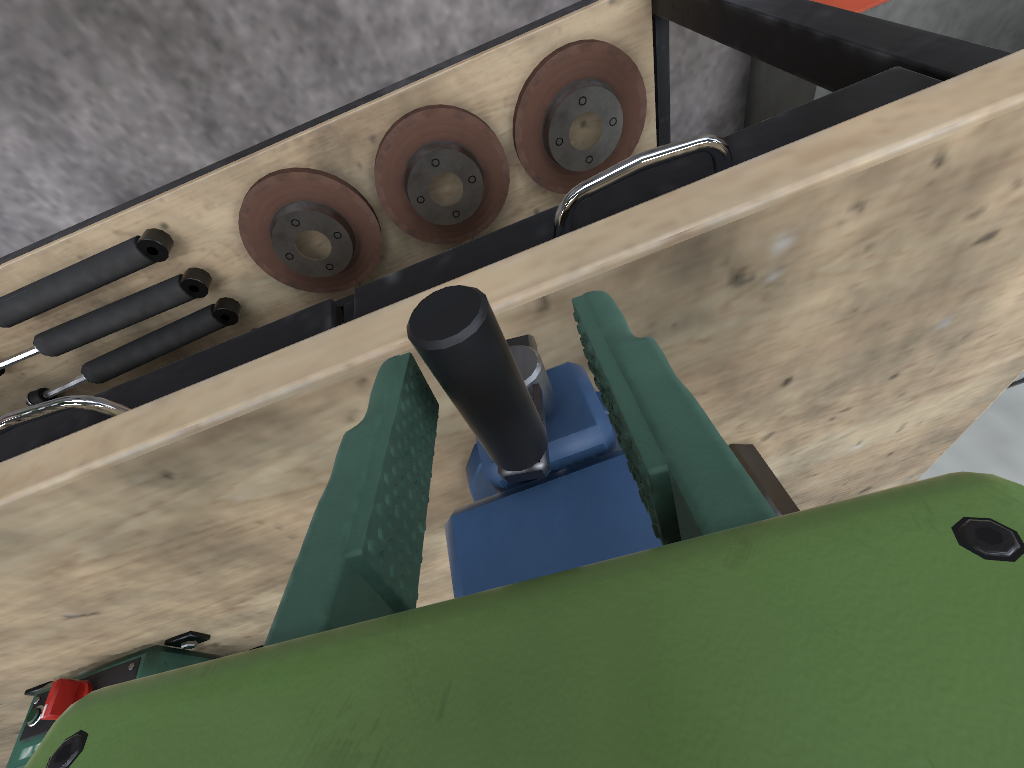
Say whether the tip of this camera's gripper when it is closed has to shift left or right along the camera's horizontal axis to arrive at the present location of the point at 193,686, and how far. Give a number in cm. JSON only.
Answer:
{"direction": "left", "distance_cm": 3.2}

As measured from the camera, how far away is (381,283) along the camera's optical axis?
14.82 inches

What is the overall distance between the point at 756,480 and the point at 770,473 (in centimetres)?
2.2

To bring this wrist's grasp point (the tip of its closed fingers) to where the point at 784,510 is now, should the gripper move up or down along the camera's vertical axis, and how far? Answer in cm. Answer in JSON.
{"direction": "down", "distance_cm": 11.9}

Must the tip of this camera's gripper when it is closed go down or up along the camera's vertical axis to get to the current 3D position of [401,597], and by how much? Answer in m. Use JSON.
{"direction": "down", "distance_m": 0.055}

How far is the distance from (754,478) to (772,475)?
0.87 inches

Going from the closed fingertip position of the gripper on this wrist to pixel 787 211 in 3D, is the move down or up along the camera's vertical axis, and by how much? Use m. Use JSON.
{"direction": "up", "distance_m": 0.074}

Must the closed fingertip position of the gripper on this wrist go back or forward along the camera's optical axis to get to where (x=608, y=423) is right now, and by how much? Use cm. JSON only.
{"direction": "forward", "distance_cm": 4.9}

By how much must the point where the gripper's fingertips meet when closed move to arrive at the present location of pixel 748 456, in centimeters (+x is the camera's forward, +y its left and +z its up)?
(25.7, -21.7, -8.0)

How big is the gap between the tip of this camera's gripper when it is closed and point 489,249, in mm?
236

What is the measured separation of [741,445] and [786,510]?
6.6 cm

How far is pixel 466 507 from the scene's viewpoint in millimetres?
199

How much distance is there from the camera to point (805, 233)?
24.3cm

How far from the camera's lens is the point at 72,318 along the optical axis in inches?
32.79

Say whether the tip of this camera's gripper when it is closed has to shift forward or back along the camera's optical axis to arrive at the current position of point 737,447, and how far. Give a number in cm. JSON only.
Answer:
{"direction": "forward", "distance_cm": 26.1}

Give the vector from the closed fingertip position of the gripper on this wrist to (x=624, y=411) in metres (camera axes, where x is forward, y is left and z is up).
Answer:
(-0.062, -0.025, -0.019)

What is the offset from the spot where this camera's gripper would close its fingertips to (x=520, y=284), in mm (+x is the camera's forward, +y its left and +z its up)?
(90, -9, 38)

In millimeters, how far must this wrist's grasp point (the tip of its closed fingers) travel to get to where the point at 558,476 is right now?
76

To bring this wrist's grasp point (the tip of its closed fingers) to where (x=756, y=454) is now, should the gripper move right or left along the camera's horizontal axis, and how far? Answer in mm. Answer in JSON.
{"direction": "right", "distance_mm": 228}

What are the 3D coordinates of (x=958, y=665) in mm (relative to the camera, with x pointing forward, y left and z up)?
(32, -32, -20)
